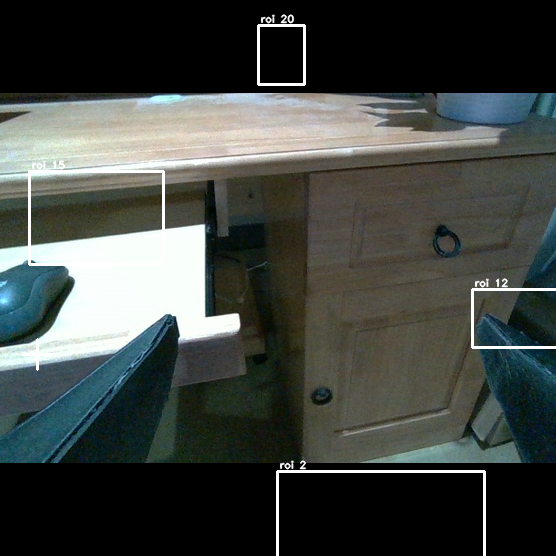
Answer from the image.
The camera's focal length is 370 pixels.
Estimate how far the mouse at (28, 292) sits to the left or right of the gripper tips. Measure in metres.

0.201 metres left

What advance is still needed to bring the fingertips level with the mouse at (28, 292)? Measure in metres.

About 0.134 metres

